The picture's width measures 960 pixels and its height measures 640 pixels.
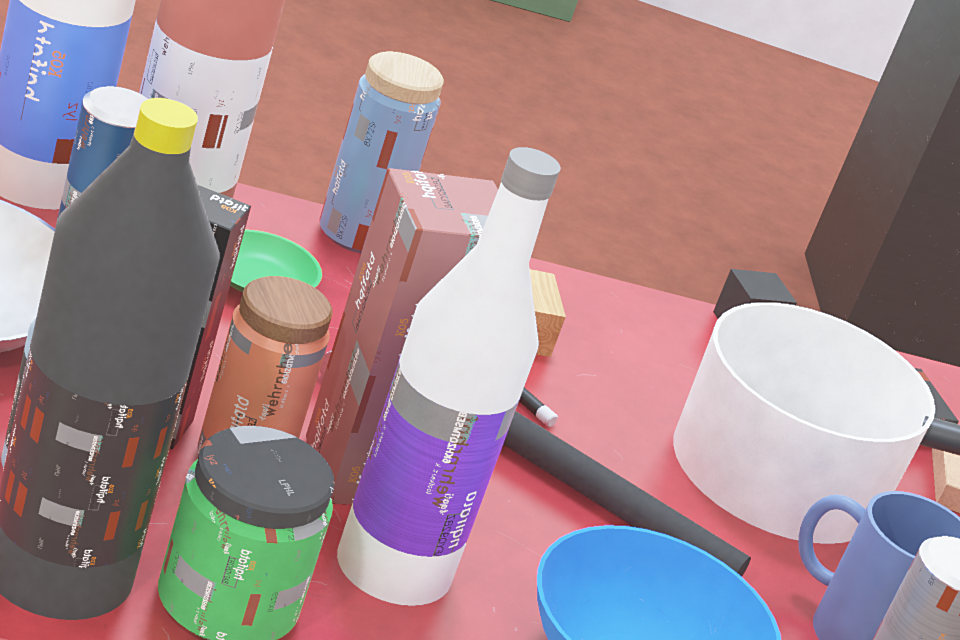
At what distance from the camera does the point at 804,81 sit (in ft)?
15.025

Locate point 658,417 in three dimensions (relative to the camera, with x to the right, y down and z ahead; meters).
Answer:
(0.135, 0.074, 1.550)

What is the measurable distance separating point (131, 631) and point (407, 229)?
0.950ft

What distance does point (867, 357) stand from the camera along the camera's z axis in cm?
155.6

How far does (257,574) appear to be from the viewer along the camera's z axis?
1165 mm

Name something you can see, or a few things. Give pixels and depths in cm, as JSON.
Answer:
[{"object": "jar", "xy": [270, 358], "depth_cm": 127.3}]

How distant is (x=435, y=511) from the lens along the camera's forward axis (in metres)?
1.239

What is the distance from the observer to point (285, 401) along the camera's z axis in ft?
4.242

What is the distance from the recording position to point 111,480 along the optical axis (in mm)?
1128

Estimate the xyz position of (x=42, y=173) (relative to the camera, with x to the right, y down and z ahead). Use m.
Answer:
(-0.326, -0.109, 1.527)

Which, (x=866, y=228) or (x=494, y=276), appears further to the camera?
(x=866, y=228)

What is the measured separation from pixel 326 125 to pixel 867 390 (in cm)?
226.6

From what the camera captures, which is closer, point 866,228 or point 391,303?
point 391,303

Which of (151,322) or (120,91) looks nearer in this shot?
(151,322)

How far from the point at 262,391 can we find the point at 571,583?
0.756 feet

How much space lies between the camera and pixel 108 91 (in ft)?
4.725

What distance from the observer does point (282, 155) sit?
3.571 m

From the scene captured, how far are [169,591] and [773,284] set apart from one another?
67.9 centimetres
